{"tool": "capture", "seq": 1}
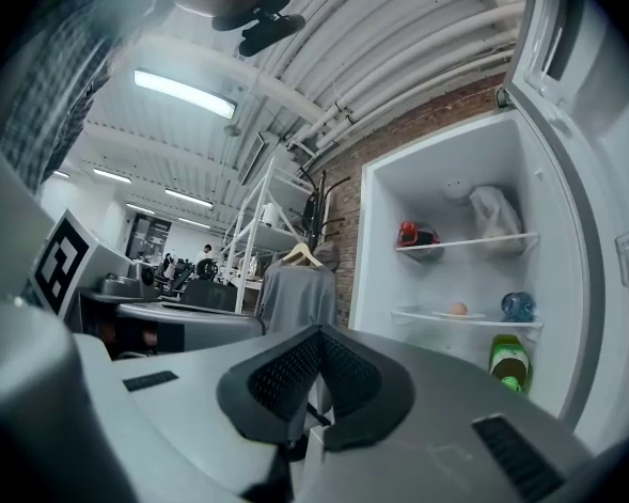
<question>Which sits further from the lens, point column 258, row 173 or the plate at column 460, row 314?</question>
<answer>Point column 258, row 173</answer>
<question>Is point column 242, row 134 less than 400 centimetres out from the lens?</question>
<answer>Yes</answer>
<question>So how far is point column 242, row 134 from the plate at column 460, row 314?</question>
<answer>278.7 centimetres</answer>
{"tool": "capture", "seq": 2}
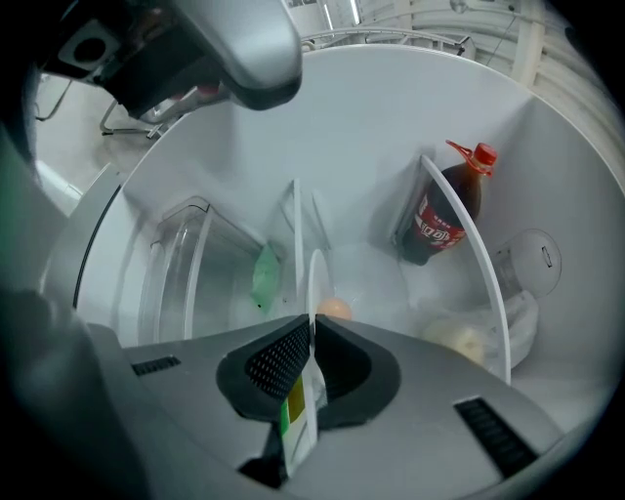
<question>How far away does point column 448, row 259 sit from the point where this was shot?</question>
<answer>32.4 centimetres</answer>
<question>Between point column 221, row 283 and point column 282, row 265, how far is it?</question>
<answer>19.5 centimetres</answer>
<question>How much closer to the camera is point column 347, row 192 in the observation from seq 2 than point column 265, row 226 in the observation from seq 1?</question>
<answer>92.3 centimetres</answer>
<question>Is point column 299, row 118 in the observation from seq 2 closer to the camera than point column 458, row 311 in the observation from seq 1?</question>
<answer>Yes</answer>
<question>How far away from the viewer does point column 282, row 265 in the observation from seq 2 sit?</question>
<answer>45.5 centimetres</answer>
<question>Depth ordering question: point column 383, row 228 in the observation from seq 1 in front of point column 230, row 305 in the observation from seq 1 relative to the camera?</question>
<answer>Yes</answer>
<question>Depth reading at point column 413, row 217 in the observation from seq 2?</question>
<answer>26.9 centimetres</answer>
